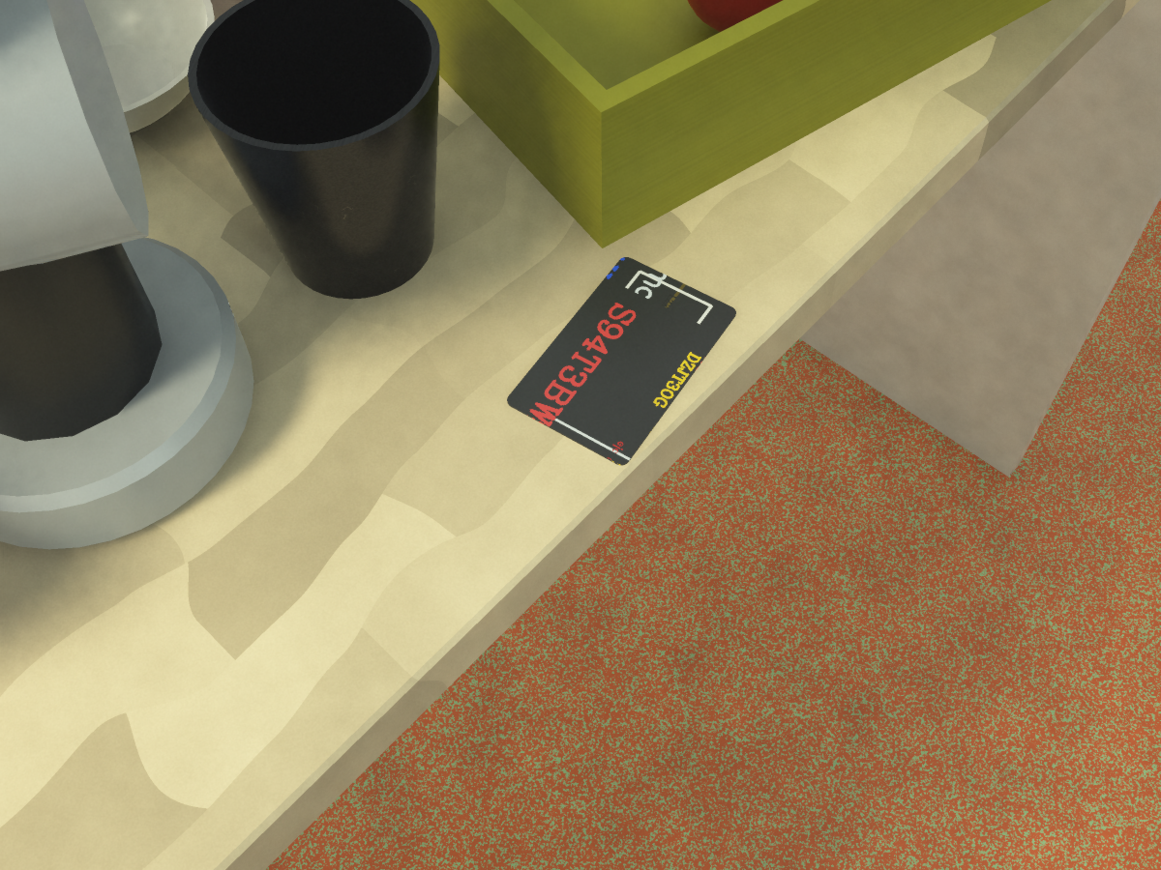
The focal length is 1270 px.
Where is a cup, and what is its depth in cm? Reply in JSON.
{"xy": [322, 93], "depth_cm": 50.3}
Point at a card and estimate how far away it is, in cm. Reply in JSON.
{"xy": [622, 360], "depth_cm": 49.1}
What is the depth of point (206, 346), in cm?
45.6
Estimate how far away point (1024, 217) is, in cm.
111.9
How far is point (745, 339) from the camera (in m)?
0.496
